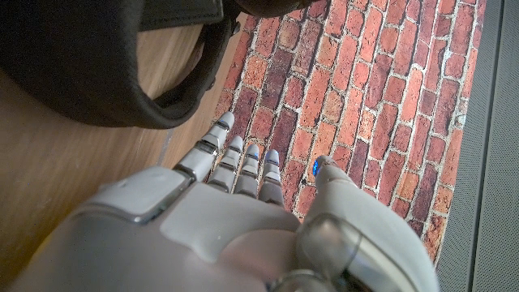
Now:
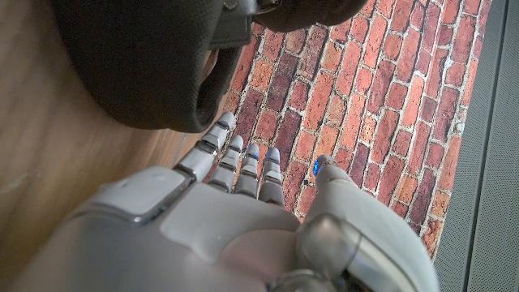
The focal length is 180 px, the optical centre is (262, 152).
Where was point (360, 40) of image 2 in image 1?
[356, 33]
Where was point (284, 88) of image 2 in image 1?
[279, 84]
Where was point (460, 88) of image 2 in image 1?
[460, 80]
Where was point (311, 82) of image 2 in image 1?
[307, 78]
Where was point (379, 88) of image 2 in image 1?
[377, 82]
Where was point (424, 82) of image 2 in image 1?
[422, 75]
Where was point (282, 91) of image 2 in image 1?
[277, 88]
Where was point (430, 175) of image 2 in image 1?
[431, 170]
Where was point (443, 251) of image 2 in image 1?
[448, 248]
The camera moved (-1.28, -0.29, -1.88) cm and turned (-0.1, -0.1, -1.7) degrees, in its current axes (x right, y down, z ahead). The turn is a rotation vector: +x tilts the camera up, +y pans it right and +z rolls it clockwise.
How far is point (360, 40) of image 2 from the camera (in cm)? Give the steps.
Match in image 1: (356, 33)
Lens distortion: small, but non-square pixels can throw off triangulation
Estimated depth ≈ 64.6 cm
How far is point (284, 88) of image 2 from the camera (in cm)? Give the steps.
Match in image 1: (279, 84)
Lens distortion: small, but non-square pixels can throw off triangulation
Estimated depth ≈ 59.6 cm
